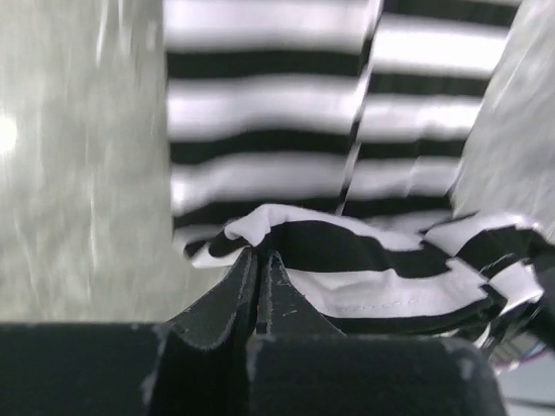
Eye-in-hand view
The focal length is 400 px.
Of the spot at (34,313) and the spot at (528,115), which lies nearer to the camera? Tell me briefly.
Closer: the spot at (34,313)
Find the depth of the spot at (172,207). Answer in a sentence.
It's roughly 20.0 cm from the lens.
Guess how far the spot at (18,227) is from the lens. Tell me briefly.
Around 17.6 cm.
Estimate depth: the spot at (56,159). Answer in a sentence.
It's 16.8 cm away.
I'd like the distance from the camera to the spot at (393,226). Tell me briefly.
About 26.5 cm.
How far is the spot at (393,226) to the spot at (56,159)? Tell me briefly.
Around 20.1 cm.
